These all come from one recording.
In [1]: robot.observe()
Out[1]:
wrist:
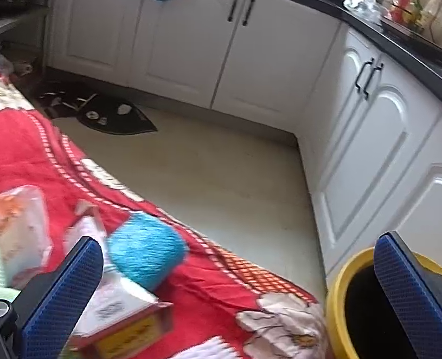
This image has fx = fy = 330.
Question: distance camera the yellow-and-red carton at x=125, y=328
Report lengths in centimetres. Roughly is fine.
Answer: It's 16 cm away.

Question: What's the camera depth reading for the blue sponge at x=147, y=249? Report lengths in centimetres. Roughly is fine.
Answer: It's 24 cm away.

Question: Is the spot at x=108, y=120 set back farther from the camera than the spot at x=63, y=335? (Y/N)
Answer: Y

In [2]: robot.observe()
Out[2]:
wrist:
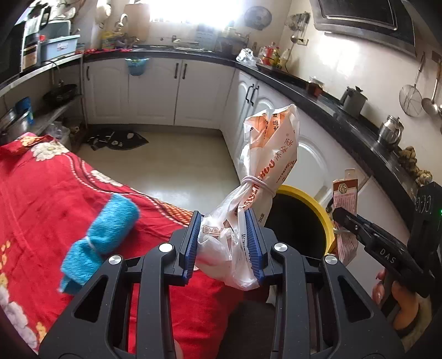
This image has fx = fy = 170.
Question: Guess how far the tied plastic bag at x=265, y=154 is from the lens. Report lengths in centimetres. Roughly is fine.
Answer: Roughly 14 cm.

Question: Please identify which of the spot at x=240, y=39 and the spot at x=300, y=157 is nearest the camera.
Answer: the spot at x=300, y=157

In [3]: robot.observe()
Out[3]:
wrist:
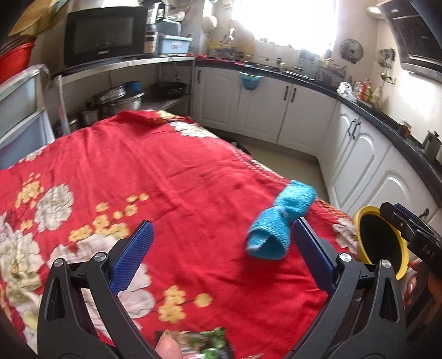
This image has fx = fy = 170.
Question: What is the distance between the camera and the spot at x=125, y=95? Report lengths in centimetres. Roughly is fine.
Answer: Approximately 80 cm.

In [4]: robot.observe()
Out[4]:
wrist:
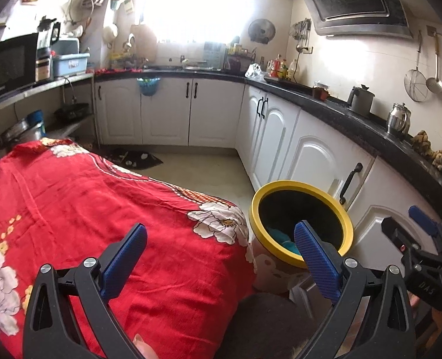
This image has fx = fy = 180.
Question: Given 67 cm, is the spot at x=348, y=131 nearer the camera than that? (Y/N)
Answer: Y

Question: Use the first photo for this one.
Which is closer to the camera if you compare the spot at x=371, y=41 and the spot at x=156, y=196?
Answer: Pretty sure it's the spot at x=371, y=41.

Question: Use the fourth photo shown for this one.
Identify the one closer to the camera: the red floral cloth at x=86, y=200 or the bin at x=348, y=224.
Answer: The red floral cloth, I think.

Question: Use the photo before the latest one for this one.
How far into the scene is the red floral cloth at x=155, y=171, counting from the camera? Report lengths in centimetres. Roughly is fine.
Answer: That's 31 cm.

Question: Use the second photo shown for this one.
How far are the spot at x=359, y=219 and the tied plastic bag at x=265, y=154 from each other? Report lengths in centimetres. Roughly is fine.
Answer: Approximately 14 cm.

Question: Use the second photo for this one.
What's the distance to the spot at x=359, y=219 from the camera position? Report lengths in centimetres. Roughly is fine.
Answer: Roughly 14 cm.

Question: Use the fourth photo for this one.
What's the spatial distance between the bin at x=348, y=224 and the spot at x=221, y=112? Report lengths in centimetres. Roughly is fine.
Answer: Approximately 128 cm.

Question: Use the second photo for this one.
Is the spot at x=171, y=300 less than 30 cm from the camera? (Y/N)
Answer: Y

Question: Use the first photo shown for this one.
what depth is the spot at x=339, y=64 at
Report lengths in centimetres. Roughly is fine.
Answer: Around 119 cm.

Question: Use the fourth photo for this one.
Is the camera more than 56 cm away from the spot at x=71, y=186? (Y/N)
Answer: N

